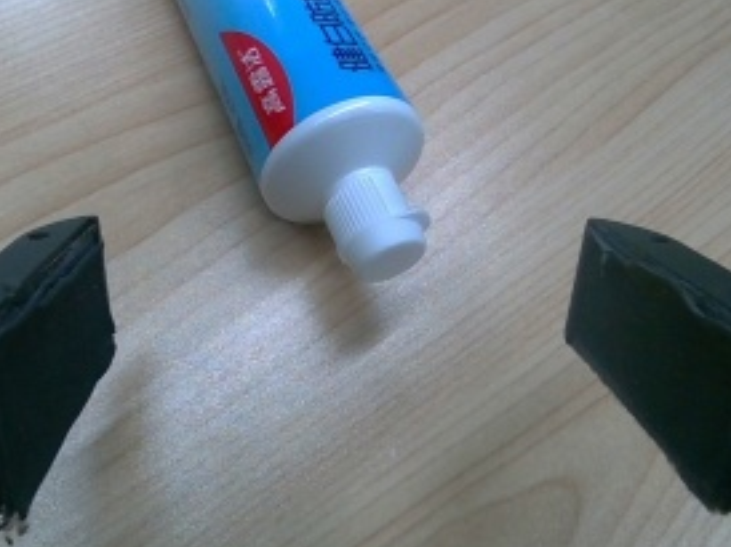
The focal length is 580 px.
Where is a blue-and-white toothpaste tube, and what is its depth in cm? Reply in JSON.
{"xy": [326, 121], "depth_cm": 11.3}
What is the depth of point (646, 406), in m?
0.082
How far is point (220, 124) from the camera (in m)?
0.155
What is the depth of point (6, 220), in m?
0.135
